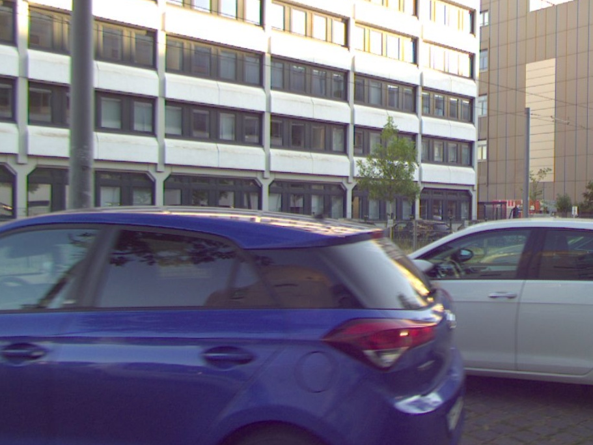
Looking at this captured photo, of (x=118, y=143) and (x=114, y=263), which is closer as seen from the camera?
(x=114, y=263)

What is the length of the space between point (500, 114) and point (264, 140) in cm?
3633

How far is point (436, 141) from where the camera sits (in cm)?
4492

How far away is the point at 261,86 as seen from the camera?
120ft

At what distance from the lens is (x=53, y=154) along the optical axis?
101ft

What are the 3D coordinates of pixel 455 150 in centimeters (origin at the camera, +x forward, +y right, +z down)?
(4617, 1163, -512)

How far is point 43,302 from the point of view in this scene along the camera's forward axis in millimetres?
3173

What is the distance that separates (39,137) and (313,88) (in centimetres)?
1524

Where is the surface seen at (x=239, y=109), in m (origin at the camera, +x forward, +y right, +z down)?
(36.03, -2.91, -5.87)

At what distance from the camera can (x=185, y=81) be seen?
33.9m

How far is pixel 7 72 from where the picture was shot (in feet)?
96.8

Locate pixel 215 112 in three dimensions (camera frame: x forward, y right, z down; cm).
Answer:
(3519, -410, -558)

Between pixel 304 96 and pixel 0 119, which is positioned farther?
pixel 304 96

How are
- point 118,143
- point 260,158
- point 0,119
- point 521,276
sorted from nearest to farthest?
point 521,276, point 0,119, point 118,143, point 260,158

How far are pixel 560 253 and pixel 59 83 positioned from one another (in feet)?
97.1

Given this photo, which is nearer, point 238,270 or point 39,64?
point 238,270

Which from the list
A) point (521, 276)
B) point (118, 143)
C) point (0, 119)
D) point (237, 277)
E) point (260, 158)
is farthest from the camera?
point (260, 158)

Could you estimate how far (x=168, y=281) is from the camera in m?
3.03

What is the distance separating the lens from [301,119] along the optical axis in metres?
38.2

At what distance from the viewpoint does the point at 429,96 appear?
1737 inches

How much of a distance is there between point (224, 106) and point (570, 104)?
36839mm

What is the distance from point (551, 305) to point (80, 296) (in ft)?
11.0

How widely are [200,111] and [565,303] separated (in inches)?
1359
